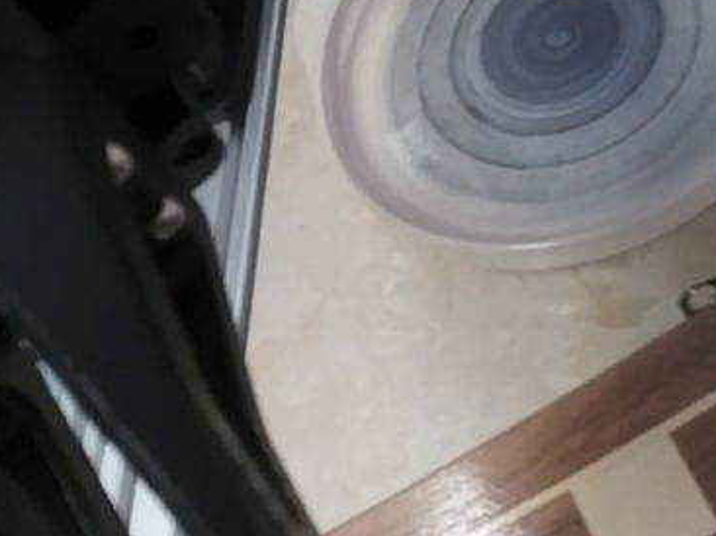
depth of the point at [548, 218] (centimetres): 32
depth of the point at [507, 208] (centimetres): 33
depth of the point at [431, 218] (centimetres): 35
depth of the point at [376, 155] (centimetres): 37
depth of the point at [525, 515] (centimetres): 27
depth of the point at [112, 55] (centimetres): 15
